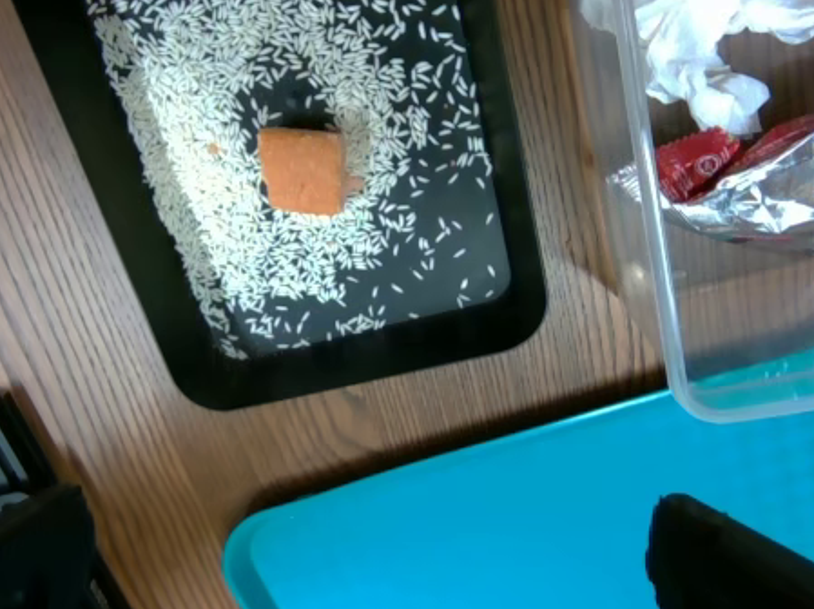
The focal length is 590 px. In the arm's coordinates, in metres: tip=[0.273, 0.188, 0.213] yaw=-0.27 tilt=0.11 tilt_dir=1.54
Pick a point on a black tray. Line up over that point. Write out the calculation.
Black tray: pixel (452, 336)
Where the gripper would land: (382, 230)
Error right in the picture ≈ 0.037 m
Error up in the picture ≈ -0.053 m
Picture right, in the arm's axes = (cos(yaw), sin(yaw)) = (cos(-0.27), sin(-0.27)) = (0.964, -0.267)
Picture up, in the arm's axes = (-sin(yaw), cos(yaw)) = (0.267, 0.964)
Move = error right × picture right + error up × picture up = 0.037 × (0.964, -0.267) + (-0.053) × (0.267, 0.964) = (0.022, -0.061) m
New position = tip + move = (0.273, 0.188) + (0.022, -0.061) = (0.295, 0.127) m
Distance to move = √(0.022² + (-0.061)²) = 0.065 m
Lined up to begin with (within 0.02 m)? 0.065 ≥ 0.02, so no
